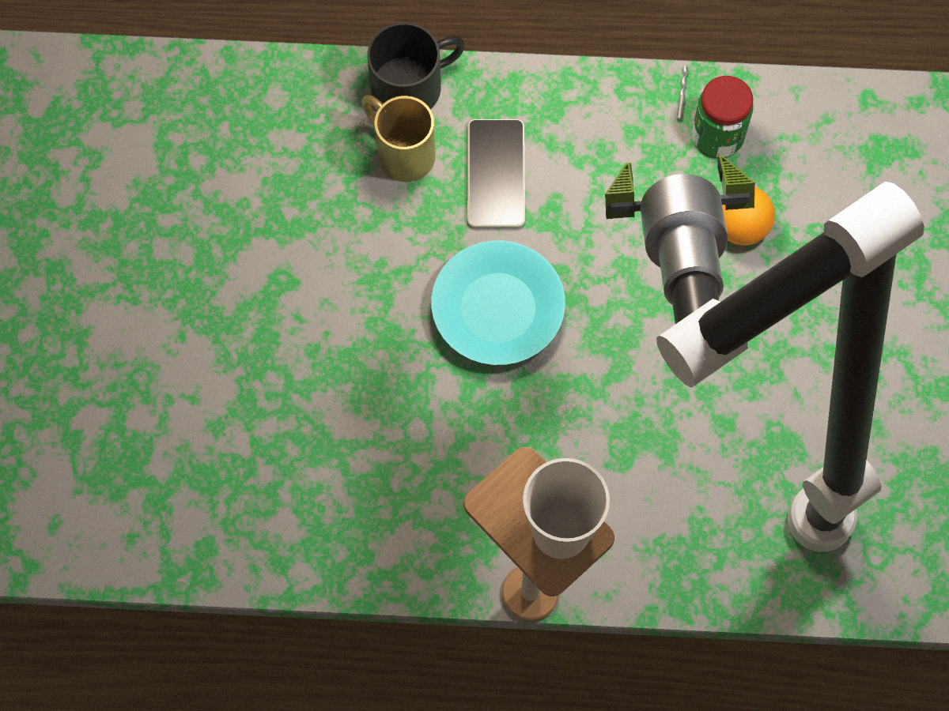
A string stretched from the plate at (x=498, y=302) to the mug at (x=402, y=136) would measure 0.8 ft.
From the jar at (x=723, y=116) to the surface at (x=894, y=238) it is 2.3 ft.
Measured from the camera, the jar at (x=723, y=116) is 7.4 ft away.
The camera depth at the mug at (x=402, y=136) is 7.7 ft.
The range from the camera to the surface at (x=176, y=506) is 7.2 ft.
The distance from the camera to the phone at (x=496, y=174) comes out to 7.6 ft.
